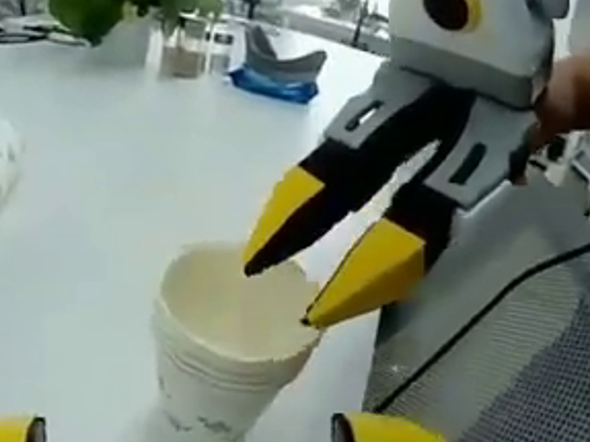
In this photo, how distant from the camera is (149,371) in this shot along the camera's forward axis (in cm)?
25.0

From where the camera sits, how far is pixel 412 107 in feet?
0.65

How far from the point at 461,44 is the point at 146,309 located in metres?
0.26

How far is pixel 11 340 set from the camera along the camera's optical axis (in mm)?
226

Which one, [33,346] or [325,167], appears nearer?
[325,167]

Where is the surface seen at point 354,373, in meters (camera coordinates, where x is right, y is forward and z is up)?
(0.047, 0.302, -0.108)

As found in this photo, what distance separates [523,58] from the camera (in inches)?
6.18

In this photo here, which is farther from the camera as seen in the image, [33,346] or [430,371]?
[430,371]

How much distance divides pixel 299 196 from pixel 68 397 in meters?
0.17

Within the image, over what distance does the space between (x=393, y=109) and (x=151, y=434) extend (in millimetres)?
213

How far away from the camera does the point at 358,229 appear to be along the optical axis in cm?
47.8

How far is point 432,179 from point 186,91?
0.65m

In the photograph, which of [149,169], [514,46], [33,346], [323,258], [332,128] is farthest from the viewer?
[149,169]

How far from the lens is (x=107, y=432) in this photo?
0.20 metres

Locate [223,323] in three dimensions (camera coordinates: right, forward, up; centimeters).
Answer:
(-3.2, 19.4, -4.7)

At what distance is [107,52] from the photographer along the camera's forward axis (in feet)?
2.49

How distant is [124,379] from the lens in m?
0.24

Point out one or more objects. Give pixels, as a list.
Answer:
- mesh chair (504, 420)
